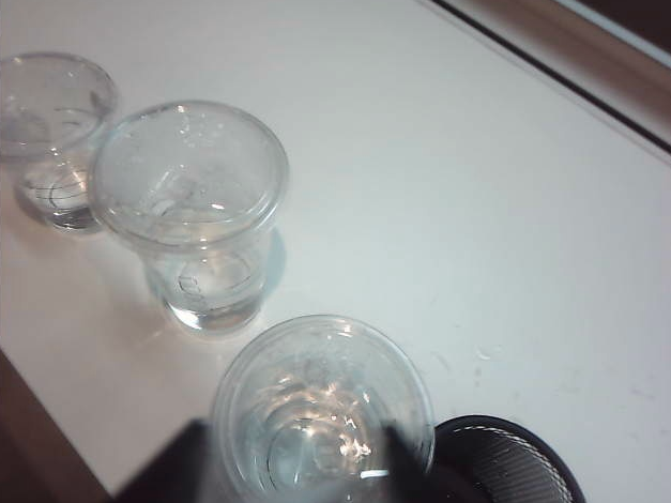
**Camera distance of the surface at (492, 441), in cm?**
~24.2 cm

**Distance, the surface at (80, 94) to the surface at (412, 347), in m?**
~0.281 m

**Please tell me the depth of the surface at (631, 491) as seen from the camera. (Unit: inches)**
~12.6 in

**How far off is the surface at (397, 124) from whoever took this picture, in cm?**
~47.5 cm

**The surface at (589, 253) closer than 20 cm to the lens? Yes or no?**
no

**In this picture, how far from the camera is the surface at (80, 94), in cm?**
~31.3 cm

